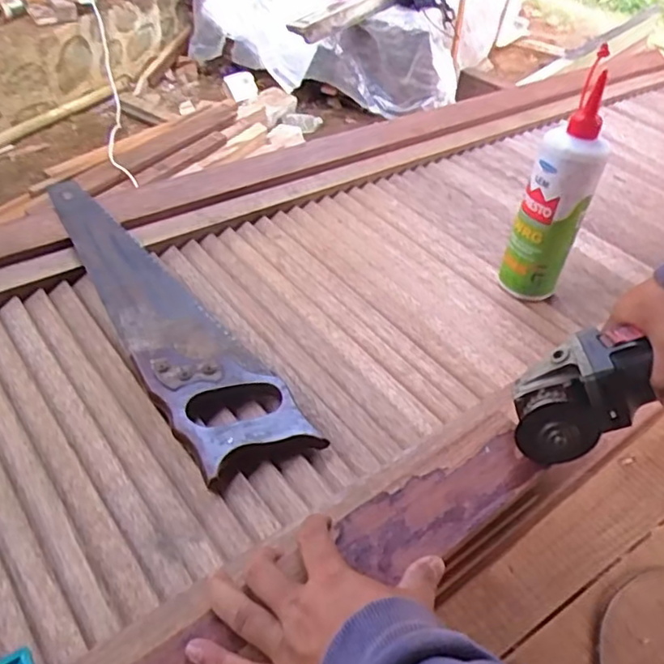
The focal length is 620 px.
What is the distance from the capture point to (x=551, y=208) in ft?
2.021

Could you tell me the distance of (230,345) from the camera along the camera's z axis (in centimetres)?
58.9

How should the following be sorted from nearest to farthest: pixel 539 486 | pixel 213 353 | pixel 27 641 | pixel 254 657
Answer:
pixel 254 657
pixel 27 641
pixel 539 486
pixel 213 353

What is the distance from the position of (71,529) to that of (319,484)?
0.628 ft

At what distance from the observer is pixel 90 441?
1.692 ft

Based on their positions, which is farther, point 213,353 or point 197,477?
point 213,353

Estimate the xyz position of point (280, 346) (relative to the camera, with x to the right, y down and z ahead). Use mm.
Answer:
(-52, 15, 620)

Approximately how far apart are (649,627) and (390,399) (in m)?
0.669

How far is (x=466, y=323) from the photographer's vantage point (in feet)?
2.189

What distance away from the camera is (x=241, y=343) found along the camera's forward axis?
602 millimetres

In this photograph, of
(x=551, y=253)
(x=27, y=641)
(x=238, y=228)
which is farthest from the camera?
(x=238, y=228)

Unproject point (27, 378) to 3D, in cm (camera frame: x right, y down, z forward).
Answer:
(-27.9, 4.3, 56.4)

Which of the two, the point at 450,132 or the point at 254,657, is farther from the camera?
the point at 450,132

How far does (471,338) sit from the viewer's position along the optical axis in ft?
2.139

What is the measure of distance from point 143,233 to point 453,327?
1.188 ft

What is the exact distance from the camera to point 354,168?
85.6 cm

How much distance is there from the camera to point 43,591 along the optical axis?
1.391 ft

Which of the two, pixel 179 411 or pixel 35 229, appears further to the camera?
pixel 35 229

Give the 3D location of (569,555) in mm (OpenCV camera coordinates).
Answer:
(386, 363, 1002)

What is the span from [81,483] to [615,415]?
1.392 ft

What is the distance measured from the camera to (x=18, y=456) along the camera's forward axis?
0.500 meters

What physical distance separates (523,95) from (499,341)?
1.966ft

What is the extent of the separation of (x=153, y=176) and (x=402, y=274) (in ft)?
6.630
